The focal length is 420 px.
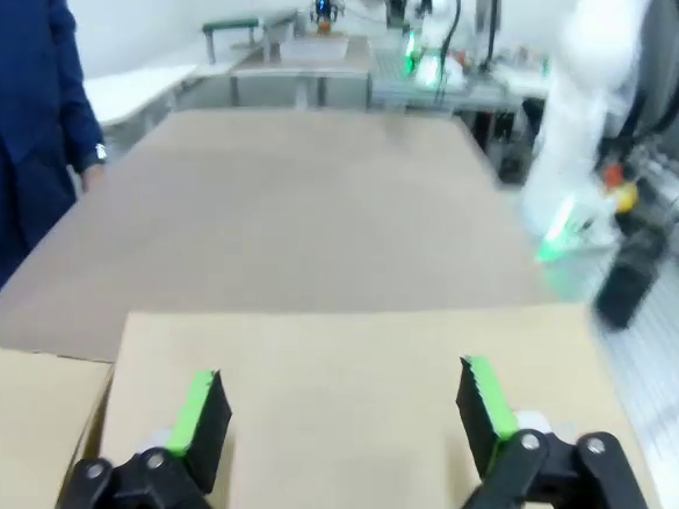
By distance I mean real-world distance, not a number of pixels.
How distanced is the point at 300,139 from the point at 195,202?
0.24 m

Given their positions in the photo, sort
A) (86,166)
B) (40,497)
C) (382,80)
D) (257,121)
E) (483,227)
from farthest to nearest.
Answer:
(382,80) > (257,121) > (86,166) > (483,227) > (40,497)

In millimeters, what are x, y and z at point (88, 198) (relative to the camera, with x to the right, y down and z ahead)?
(-347, -79, 509)

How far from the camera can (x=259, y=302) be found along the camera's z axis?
14.44 inches

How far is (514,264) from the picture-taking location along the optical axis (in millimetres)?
424

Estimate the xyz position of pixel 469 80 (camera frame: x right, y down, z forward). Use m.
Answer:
(0.573, -0.768, 1.688)

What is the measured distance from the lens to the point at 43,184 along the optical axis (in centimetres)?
46.5

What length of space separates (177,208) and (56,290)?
7.20 inches

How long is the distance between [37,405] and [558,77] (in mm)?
758

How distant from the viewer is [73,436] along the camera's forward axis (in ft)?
0.53

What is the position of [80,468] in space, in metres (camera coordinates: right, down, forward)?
(-0.063, 0.052, 0.079)

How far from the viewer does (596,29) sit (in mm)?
468

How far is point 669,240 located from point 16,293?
112.7cm

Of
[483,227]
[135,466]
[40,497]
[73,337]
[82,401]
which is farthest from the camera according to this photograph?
[483,227]

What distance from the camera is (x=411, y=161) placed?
0.61 metres

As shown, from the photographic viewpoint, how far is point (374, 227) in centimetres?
46.7

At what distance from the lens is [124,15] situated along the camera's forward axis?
2.21m

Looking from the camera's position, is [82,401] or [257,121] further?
[257,121]

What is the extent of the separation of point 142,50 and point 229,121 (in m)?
2.40

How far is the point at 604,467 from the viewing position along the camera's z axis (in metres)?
0.07

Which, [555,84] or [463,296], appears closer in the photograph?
[463,296]

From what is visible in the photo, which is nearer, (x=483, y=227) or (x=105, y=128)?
(x=483, y=227)

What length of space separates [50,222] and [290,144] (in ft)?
1.27
